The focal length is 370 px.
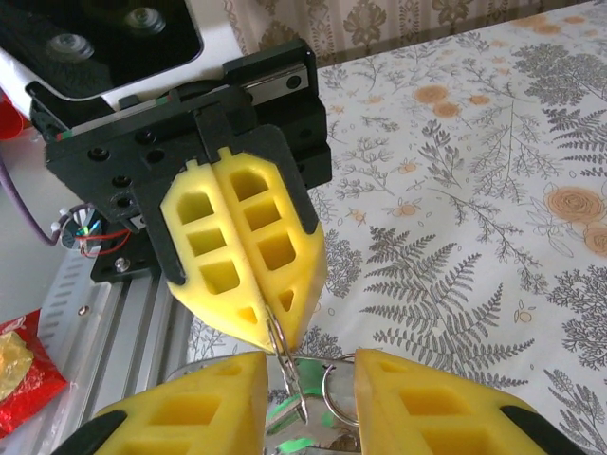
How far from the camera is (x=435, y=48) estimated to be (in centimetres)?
51.8

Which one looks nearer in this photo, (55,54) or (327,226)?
(55,54)

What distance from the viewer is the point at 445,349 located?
0.789 ft

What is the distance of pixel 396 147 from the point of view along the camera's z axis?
391 millimetres

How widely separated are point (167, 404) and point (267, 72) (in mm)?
115

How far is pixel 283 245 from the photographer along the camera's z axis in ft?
0.39

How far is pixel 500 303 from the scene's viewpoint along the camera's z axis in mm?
253

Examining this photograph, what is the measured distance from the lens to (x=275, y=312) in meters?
0.11

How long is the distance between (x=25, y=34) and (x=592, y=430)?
291 millimetres

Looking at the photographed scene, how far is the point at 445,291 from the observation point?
0.880ft

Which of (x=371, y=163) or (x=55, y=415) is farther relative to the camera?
(x=371, y=163)

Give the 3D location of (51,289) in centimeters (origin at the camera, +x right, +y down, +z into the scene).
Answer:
(-24.9, 6.1, 35.8)

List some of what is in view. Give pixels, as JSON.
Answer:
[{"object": "keyring", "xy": [282, 343]}]

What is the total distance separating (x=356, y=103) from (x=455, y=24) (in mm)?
290

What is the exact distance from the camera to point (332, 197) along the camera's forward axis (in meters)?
0.36

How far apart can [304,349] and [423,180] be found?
0.19 meters

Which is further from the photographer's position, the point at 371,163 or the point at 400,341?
the point at 371,163

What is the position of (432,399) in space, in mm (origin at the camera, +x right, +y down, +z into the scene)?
(25, 34, 72)
